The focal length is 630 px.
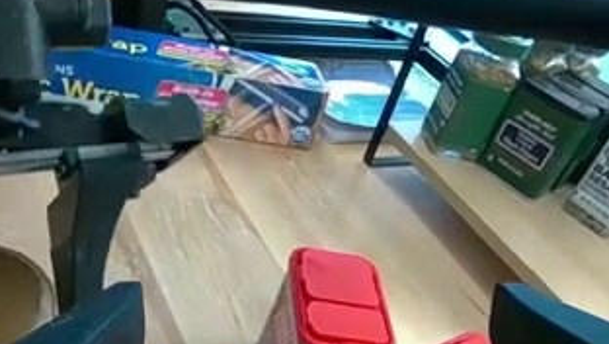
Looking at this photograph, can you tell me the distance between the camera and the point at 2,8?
16.0 centimetres

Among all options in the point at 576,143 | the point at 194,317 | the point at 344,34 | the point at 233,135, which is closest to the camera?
the point at 194,317

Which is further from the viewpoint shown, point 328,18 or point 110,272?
point 328,18

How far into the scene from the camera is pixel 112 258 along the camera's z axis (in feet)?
1.278

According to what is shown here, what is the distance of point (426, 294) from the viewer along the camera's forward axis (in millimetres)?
456

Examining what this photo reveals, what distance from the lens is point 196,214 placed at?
0.450 meters

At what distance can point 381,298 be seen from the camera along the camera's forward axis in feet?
1.034

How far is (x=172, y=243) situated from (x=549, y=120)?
11.59 inches

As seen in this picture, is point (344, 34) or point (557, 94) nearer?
point (557, 94)

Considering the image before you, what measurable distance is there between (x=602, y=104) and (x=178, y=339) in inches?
14.22

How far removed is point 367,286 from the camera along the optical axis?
31.7cm

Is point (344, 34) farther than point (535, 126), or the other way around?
point (344, 34)

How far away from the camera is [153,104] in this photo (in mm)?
230

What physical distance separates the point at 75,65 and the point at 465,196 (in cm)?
31.7

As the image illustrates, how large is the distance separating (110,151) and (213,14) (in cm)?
50.7

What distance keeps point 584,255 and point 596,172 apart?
65 millimetres

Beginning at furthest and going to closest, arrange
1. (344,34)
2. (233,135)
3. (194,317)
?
(344,34) → (233,135) → (194,317)

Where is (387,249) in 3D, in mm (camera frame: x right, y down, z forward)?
(62, 59, 485)

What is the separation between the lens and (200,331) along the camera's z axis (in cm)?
36.5

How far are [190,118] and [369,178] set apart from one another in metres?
0.338

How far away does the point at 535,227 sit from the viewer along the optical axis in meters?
0.491

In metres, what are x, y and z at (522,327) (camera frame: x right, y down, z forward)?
(0.032, 0.023, 0.096)

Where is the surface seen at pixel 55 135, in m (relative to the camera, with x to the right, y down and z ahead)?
(-0.089, -0.013, 0.221)
